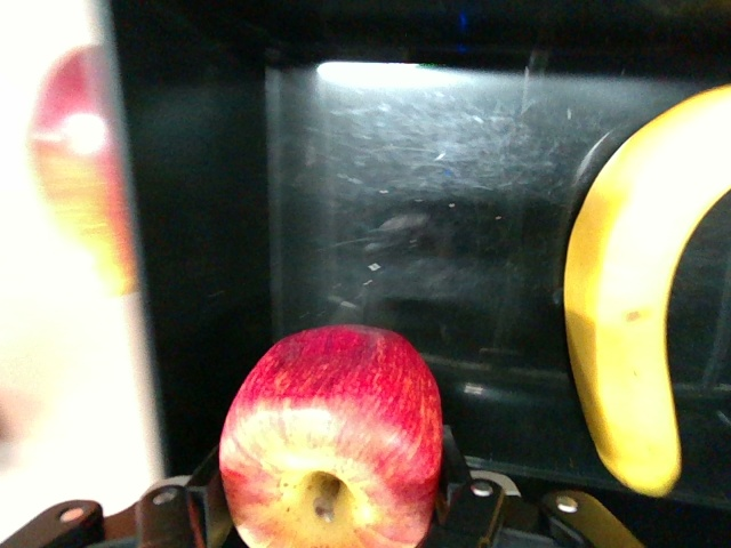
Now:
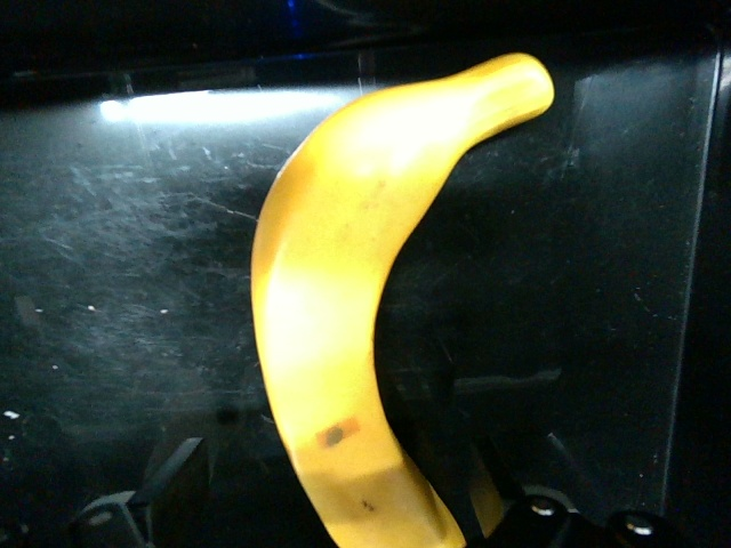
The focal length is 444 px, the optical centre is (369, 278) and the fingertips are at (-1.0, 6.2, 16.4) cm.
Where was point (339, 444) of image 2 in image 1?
[633, 322]
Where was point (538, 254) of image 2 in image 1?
out of view
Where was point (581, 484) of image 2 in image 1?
out of view
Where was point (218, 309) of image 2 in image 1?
[535, 225]
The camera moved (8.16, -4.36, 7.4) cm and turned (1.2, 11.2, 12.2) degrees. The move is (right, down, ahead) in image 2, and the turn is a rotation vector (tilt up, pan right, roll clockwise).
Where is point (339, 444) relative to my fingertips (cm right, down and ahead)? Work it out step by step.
Match in image 1: (633, 322)
Lens distortion: small
With the camera's turn undone = (633, 322) rotated by (-1.2, -11.2, -12.2) degrees = (531, 284)
Shift in x = 531 - 339 = 192 px
Pixels from centre = 531 - 369 = 162 px
Depth = (focal length * move right - pixels from centre * move ahead) / shift = (444 * 8.16 - 162 * 7.4) / 192 = (3623.04 - 1198.8) / 192 = 2424.24 / 192 = 12.6 cm
Right of the camera = (x - centre x) * depth / focal length = (339 - 369) * 12.6 / 444 = -0.9 cm
Down from the camera = (y - centre y) * depth / focal length = (444 - 278) * 12.6 / 444 = 4.7 cm
From the fingertips = (right, down, depth) - fingertips = (-0.9, 4.7, 12.6) - (-1.0, 6.2, 16.4) = (0.1, -1.5, -3.8) cm
Between the fingers? no
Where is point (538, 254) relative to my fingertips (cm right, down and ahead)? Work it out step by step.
Match in image 1: out of view, so can't triangulate
Estimated depth ≈ 15.2 cm
Right of the camera = (x - centre x) * depth / focal length = (538 - 369) * 15.2 / 444 = 5.8 cm
Down from the camera = (y - centre y) * depth / focal length = (254 - 278) * 15.2 / 444 = -0.8 cm
From the fingertips = (right, down, depth) - fingertips = (5.8, -0.8, 15.2) - (-1.0, 6.2, 16.4) = (6.8, -7.0, -1.2) cm
Between the fingers? no
